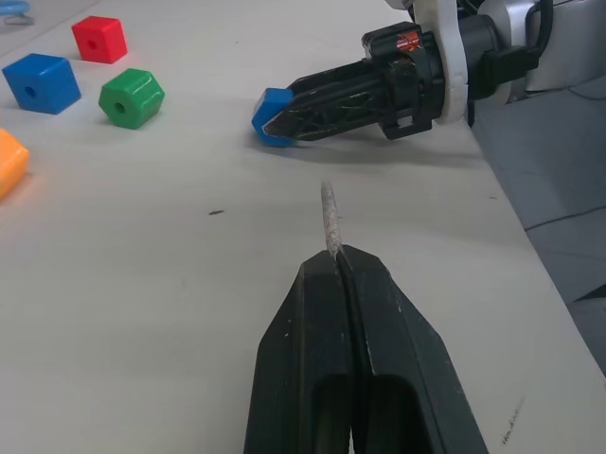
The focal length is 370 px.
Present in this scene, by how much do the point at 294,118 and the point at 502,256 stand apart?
13.3 centimetres

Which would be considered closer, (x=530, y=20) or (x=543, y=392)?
(x=543, y=392)

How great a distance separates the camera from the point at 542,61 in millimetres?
210

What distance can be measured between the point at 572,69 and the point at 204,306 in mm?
238

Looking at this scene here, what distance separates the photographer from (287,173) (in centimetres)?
22.3

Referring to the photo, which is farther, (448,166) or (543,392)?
(448,166)

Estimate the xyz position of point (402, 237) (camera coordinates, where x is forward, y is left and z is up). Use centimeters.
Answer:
(19.0, -5.1, -0.7)

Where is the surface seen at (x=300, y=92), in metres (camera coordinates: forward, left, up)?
(0.223, 0.001, 0.079)

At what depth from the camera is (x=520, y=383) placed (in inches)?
5.45

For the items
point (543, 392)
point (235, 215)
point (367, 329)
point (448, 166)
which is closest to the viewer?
point (367, 329)

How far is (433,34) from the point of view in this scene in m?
0.200

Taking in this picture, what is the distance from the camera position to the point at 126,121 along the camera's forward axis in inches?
9.67

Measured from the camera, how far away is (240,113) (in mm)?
273

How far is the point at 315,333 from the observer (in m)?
0.064

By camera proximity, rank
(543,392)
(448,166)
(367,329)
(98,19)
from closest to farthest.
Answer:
1. (367,329)
2. (543,392)
3. (448,166)
4. (98,19)

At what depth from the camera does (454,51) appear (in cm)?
19.5

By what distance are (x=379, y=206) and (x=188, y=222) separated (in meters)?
0.101

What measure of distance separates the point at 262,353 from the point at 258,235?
12.1 cm

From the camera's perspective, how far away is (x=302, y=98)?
0.701 feet

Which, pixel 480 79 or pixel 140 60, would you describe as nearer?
pixel 480 79

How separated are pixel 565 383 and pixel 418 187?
11.9 cm

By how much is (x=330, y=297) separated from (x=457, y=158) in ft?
0.678

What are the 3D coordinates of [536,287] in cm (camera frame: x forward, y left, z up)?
(17.1, -10.8, -2.9)
